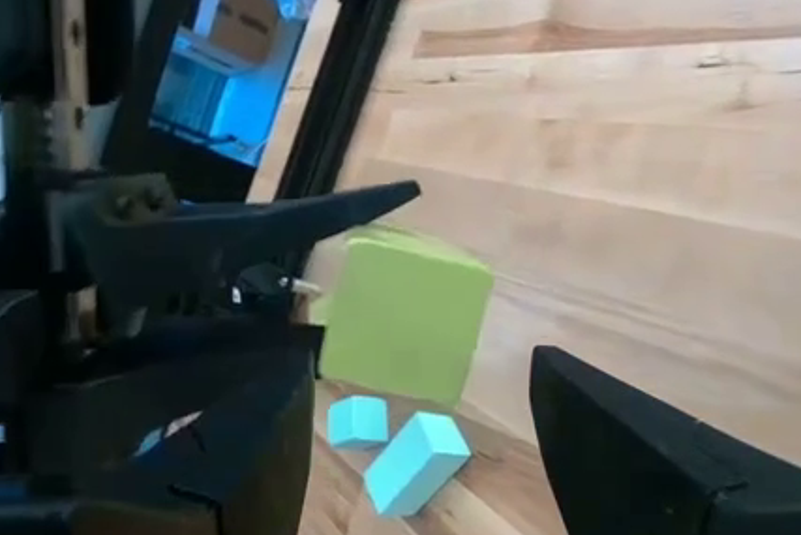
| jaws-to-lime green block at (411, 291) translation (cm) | left: 0.2, up: 0.6, forward: 2.2 |
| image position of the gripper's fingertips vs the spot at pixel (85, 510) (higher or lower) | higher |
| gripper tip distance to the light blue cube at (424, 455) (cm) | 26.2 |
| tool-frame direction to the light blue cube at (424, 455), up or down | down |
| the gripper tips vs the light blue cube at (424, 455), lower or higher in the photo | higher |
